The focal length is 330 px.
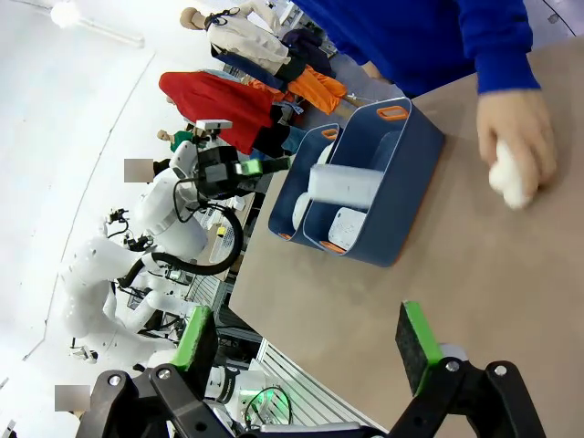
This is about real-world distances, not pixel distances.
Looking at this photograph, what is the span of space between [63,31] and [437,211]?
583.2cm

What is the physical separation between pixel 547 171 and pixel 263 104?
2.563 m

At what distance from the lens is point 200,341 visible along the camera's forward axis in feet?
0.378

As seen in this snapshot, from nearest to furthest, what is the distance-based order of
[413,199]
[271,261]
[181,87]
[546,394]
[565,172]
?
1. [546,394]
2. [565,172]
3. [413,199]
4. [271,261]
5. [181,87]

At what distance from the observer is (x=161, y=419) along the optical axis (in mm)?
93

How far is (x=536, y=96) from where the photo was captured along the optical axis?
0.950ft

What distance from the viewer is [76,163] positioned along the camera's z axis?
4082 mm

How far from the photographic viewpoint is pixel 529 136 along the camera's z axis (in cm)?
29.5

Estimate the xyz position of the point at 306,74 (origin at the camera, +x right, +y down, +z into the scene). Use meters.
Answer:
(0.091, -1.018, 2.075)

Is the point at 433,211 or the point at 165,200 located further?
the point at 165,200

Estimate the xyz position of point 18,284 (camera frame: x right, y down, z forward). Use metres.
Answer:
(-4.244, 0.914, 3.799)

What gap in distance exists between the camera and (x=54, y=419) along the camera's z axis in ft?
10.144

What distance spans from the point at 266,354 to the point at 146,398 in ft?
3.569

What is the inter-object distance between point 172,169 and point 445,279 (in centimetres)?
51.2

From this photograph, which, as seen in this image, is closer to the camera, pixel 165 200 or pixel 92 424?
pixel 92 424

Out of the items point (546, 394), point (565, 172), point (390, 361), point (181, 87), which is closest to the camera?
point (546, 394)

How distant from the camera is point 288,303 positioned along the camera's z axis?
78.2 cm

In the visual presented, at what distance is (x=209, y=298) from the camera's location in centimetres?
201.5

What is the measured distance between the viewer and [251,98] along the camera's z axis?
8.505 feet

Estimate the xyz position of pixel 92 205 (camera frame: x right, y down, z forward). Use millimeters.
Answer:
(-2950, -288, 4262)

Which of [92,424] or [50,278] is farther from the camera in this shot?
[50,278]

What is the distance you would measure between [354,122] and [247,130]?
2.139 m

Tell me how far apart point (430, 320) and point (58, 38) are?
19.309ft
